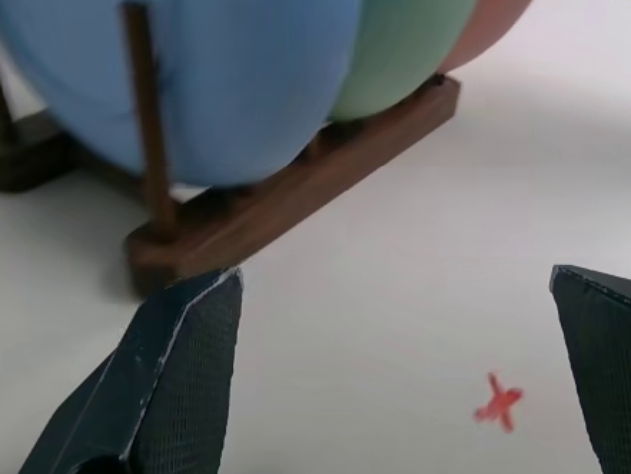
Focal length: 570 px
Prompt: How far off is the surface at (262, 232) from whoever took this picture?
Response: About 22.2 cm.

Prompt: How far off is the surface at (162, 278) from whoever took this picture?
Response: About 19.3 cm.

Prompt: How far off is the surface at (567, 318) from whoever took this picture?
Response: About 9.7 cm.

Prompt: How far off is the surface at (371, 196) from whoever took this picture?
Response: About 25.9 cm.

Prompt: How far off is the surface at (212, 407) from whoever took this picture?
Response: About 8.5 cm.

Prompt: How far off is the surface at (311, 22) from whoever took this picture?
Response: About 13.9 cm.

Prompt: How much is the distance from the surface at (212, 407) to the surface at (567, 318)?
Response: About 6.2 cm.

Prompt: The surface at (371, 196) to the surface at (262, 232), how far?
Response: About 6.1 cm.

